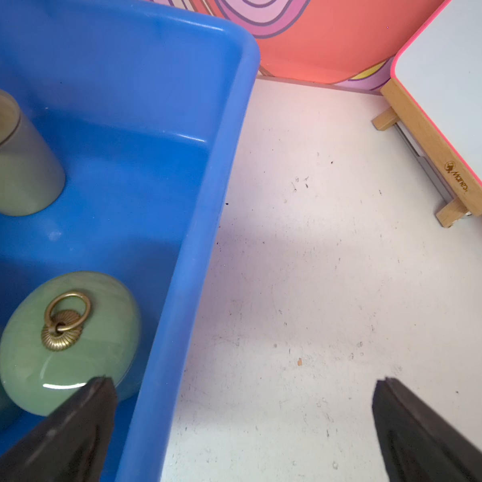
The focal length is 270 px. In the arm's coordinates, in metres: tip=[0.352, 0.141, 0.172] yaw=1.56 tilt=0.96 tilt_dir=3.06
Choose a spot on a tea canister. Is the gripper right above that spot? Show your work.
Tea canister: pixel (73, 330)
Where the gripper would land: (232, 395)
Gap right in the image ≈ -0.100 m
Gap up in the image ≈ 0.030 m
Image right, in the arm's axes = (cos(yaw), sin(yaw)) = (cos(1.56), sin(1.56)) = (0.011, 1.000)
Image up, in the arm's axes = (-sin(yaw), cos(yaw)) = (-1.000, 0.011)
Move = gap right × image right + gap up × image up = -0.100 × (0.011, 1.000) + 0.030 × (-1.000, 0.011) = (-0.031, -0.100) m
Target = tip + move = (0.352, 0.141) + (-0.031, -0.100) = (0.321, 0.041) m
Length of the move = √((-0.031)² + (-0.100)²) = 0.105 m
Lined up (within 0.02 m)? 0.105 ≥ 0.02, so no
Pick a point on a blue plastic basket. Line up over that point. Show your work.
Blue plastic basket: pixel (129, 77)
Where the gripper would land: (232, 395)
Gap right in the image ≈ -0.131 m
Gap up in the image ≈ 0.294 m
Image right, in the arm's axes = (cos(yaw), sin(yaw)) = (cos(1.56), sin(1.56)) = (0.011, 1.000)
Image up, in the arm's axes = (-sin(yaw), cos(yaw)) = (-1.000, 0.011)
Move = gap right × image right + gap up × image up = -0.131 × (0.011, 1.000) + 0.294 × (-1.000, 0.011) = (-0.295, -0.128) m
Target = tip + move = (0.352, 0.141) + (-0.295, -0.128) = (0.057, 0.013) m
Length of the move = √((-0.295)² + (-0.128)²) = 0.322 m
Lined up before moving (within 0.02 m)? 0.322 ≥ 0.02, so no
